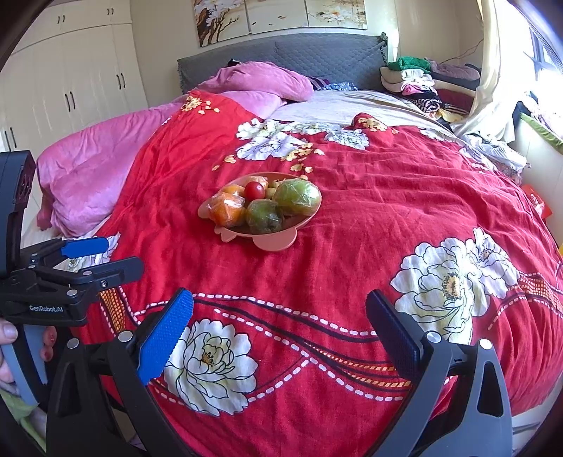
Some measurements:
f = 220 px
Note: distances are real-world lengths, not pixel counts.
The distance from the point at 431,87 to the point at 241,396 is 193.8 cm.
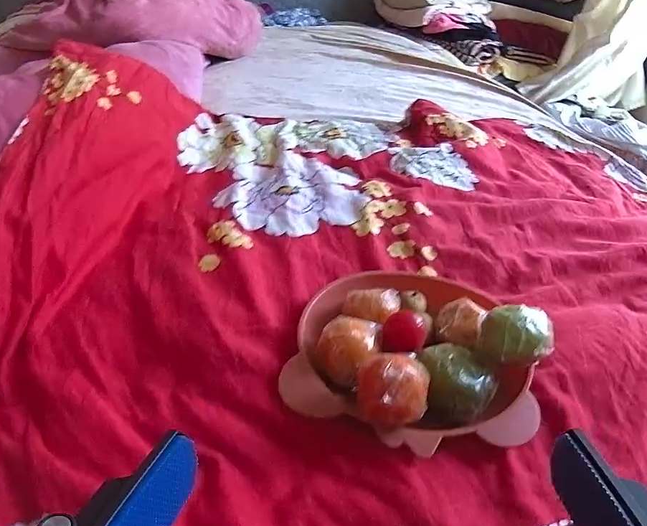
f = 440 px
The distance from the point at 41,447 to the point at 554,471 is 26.6 cm.
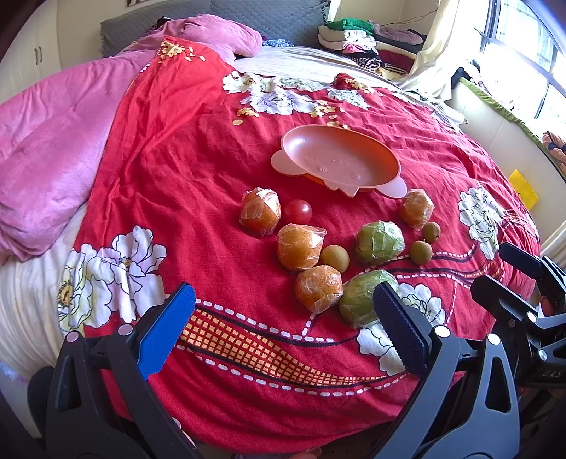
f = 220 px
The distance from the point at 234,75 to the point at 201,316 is 56.6 cm.
